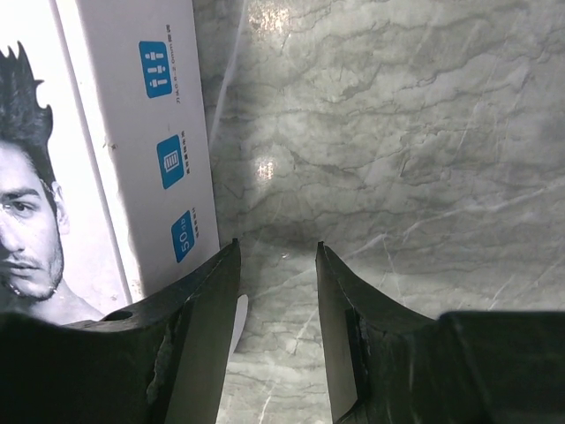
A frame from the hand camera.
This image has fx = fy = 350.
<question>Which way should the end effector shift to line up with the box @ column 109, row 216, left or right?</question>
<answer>left</answer>
